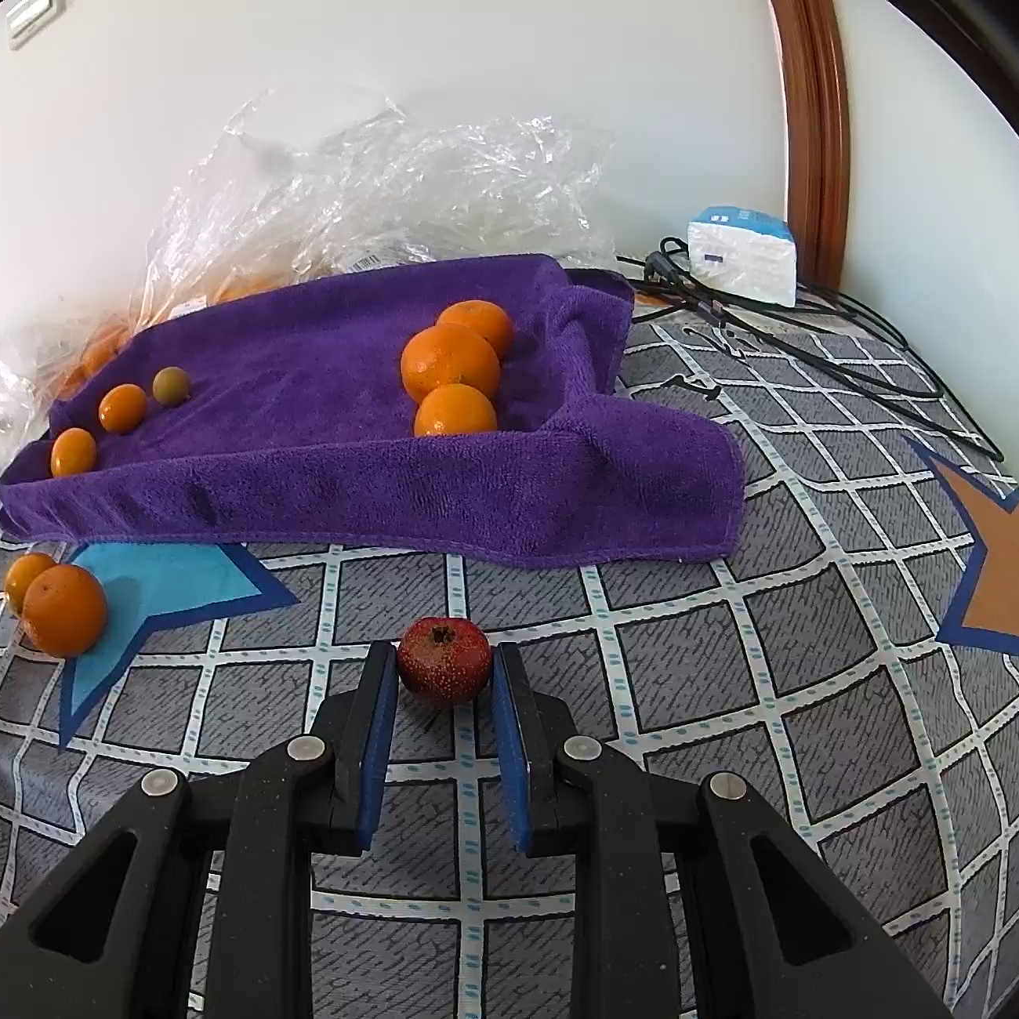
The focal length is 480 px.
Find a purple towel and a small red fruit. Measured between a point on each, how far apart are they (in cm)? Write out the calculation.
Purple towel: pixel (292, 458), depth ≈ 15.4 cm
Small red fruit: pixel (444, 656), depth ≈ 11.0 cm
Offset across the image ≈ 7.4 cm
Depth offset = 15.4 - 11.0 = 4.4 cm
Total distance = √(offset across the image² + depth offset²) = √(7.4² + 4.4²) = 8.6 cm
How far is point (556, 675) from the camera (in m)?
0.125
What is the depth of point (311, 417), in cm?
22.9
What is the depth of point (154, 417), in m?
0.268
